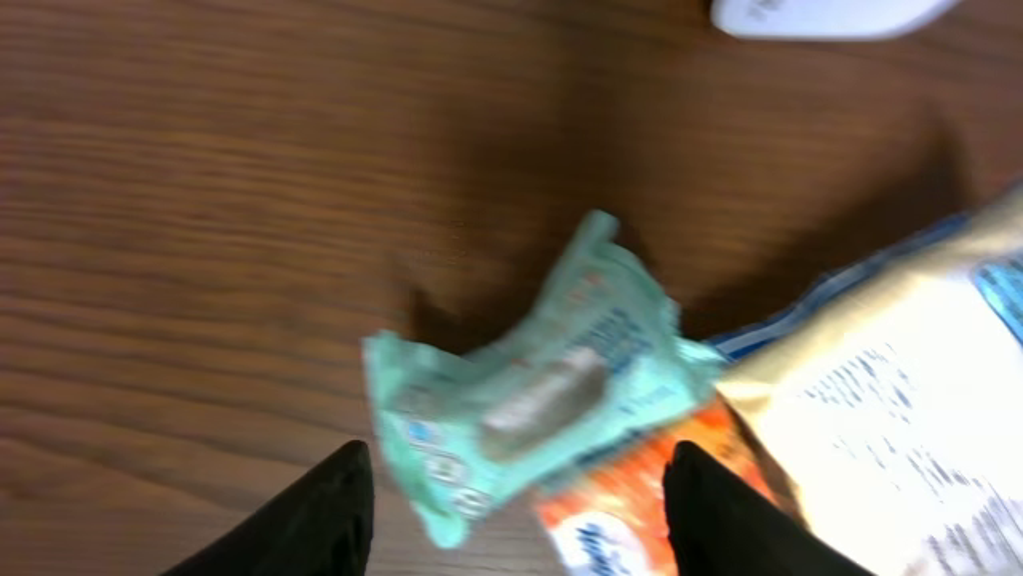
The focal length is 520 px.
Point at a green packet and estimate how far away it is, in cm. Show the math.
Location: (488, 415)
Opposite edges: (385, 457), (667, 296)
Span in the image = sqrt((667 - 385)**2 + (457 - 296)**2) = 325 px
Physical span ~ 10.5 cm
Depth = focal length * physical span / span in the image = 520 * 10.5 / 325 = 16.8 cm
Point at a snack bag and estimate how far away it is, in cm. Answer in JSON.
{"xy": [601, 514], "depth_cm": 17.0}
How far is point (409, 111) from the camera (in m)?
0.206
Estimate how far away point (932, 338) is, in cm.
16.1
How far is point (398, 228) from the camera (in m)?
0.203
